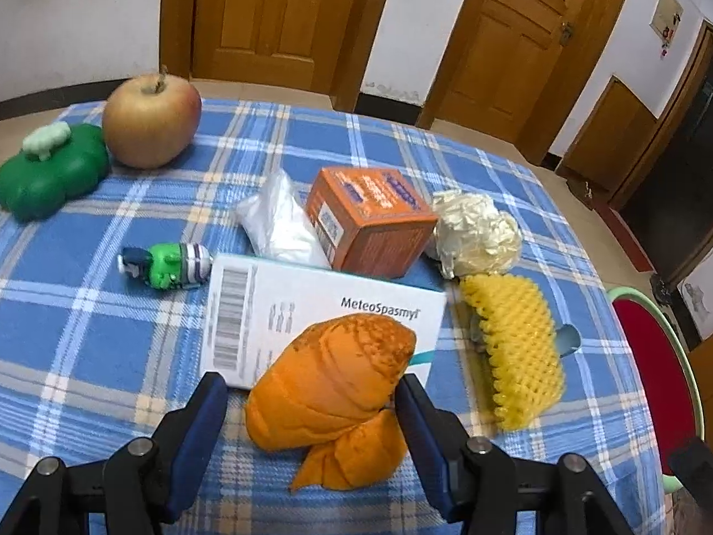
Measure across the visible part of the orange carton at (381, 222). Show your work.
Actual size: about 6.5 cm
Endpoints: (304, 208), (432, 232)
Size in the image = sqrt((432 - 304)^2 + (232 - 208)^2) = 130 px
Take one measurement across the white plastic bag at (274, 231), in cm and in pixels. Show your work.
Actual size: about 3.0 cm
Endpoints: (250, 243), (307, 216)
Size in the image = sqrt((307 - 250)^2 + (243 - 216)^2) = 63 px
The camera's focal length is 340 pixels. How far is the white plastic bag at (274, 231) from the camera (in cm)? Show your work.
Distance = focal length * actual size / size in the image = 340 * 3.0 / 63 = 16.2 cm
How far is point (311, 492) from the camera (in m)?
0.112
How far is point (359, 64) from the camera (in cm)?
133.6
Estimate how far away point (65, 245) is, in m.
0.155
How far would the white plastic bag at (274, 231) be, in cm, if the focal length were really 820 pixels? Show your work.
Distance = focal length * actual size / size in the image = 820 * 3.0 / 63 = 39.0 cm
